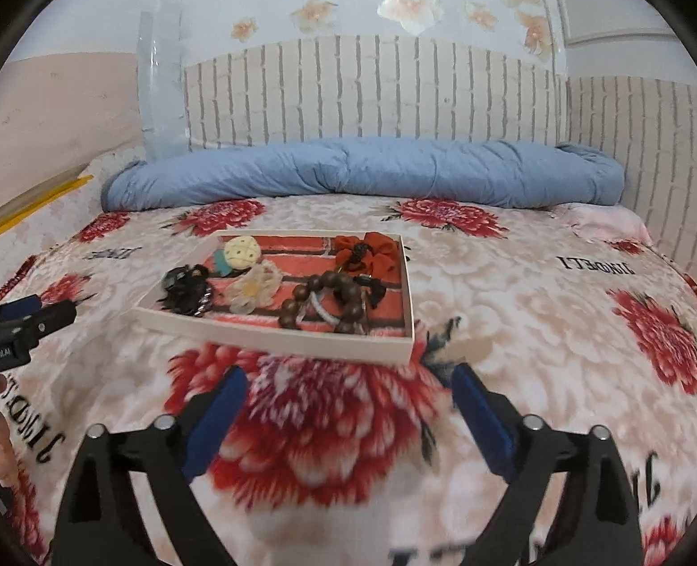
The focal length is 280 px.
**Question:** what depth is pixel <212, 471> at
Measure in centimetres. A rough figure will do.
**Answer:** I'd say 15 cm.

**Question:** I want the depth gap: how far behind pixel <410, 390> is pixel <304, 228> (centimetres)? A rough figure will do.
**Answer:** I'd say 31 cm.

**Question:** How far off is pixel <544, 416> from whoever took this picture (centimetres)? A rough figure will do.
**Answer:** Approximately 18 cm.

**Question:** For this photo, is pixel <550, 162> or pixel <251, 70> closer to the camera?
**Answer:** Pixel <550, 162>, by the look of it.

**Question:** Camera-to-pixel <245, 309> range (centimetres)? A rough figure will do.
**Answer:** Maybe 32 cm.

